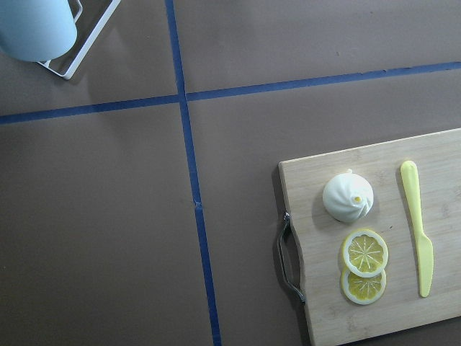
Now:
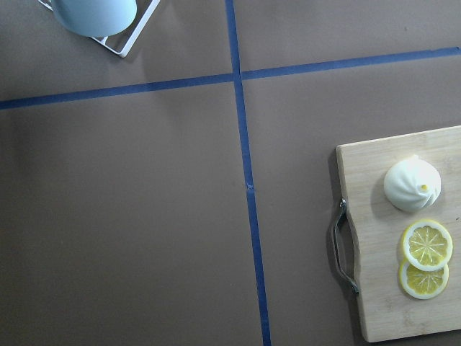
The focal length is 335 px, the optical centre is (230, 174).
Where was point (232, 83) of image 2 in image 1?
[177, 104]
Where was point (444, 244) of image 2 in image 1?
[380, 251]
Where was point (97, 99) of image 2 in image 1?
[41, 120]
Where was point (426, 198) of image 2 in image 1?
[359, 209]
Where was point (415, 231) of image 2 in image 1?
[354, 240]
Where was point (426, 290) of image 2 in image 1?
[367, 295]
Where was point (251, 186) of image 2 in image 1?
[199, 203]
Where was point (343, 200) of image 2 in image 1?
[286, 214]
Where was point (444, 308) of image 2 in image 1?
[384, 312]
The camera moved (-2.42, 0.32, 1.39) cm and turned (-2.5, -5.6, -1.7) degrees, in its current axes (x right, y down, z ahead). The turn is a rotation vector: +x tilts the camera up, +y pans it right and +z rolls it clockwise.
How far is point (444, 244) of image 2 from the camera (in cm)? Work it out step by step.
In image 1: (380, 251)
Lens distortion: small
Without the rotation = (380, 251) rotated by (2.5, 5.6, 1.7) degrees = (417, 244)
Shift in x = 417 - 444 = -27 px
Pixels from centre = 417 - 230 = 187 px
Depth = (focal length × move right - pixels from centre × move ahead) / shift = (335 × (-2.42) - 187 × 1.39) / (-27) = (-810.7 - 259.93) / (-27) = -1070.63 / (-27) = 39.7 cm
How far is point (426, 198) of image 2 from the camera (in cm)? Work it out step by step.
In image 1: (359, 209)
Lens distortion: small
Without the rotation = (359, 209) rotated by (2.5, 5.6, 1.7) degrees = (397, 200)
Shift in x = 397 - 426 = -29 px
Pixels from centre = 397 - 230 = 167 px
Depth = (focal length × move right - pixels from centre × move ahead) / shift = (335 × (-2.42) - 167 × 1.39) / (-29) = (-810.7 - 232.13) / (-29) = -1042.83 / (-29) = 36.0 cm
